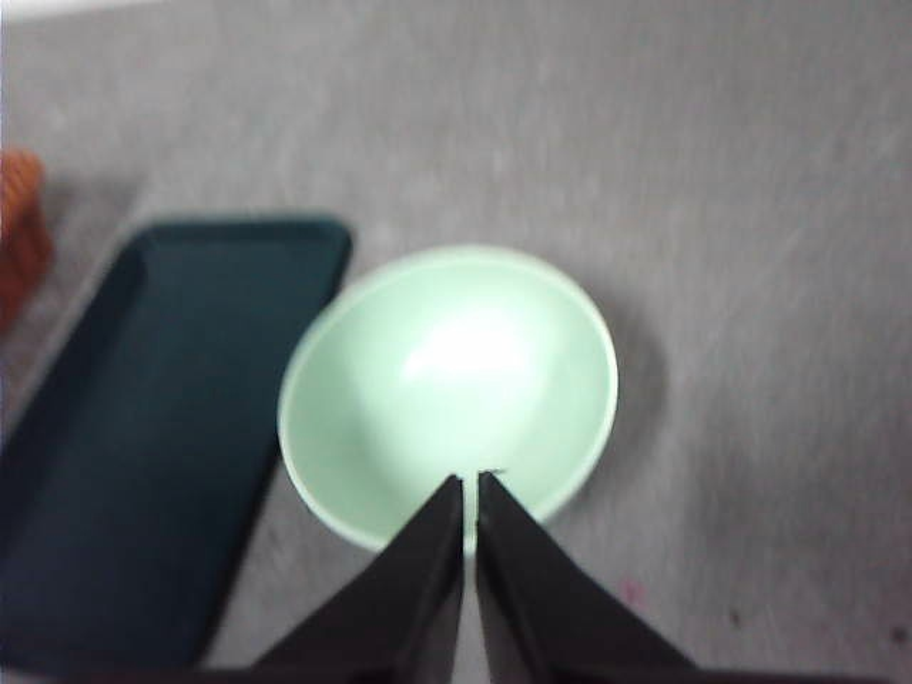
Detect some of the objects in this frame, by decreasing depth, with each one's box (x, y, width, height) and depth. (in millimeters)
orange-brown basket: [0, 150, 53, 183]; 402 mm
light green bowl: [278, 247, 339, 304]; 316 mm
dark green tray: [0, 218, 351, 455]; 311 mm

